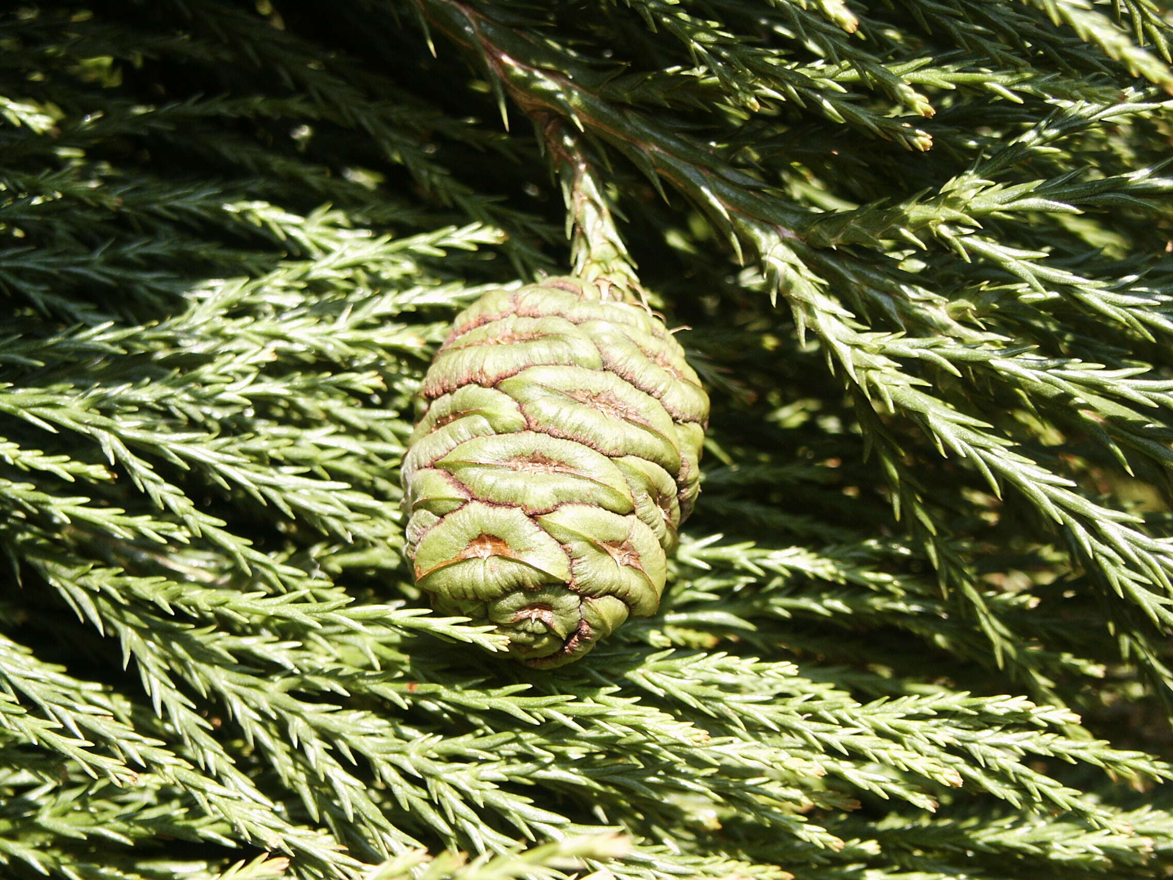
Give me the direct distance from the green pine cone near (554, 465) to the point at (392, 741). approx. 50 mm
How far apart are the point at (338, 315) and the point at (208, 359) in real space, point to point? approx. 22 mm
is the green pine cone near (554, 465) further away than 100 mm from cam yes
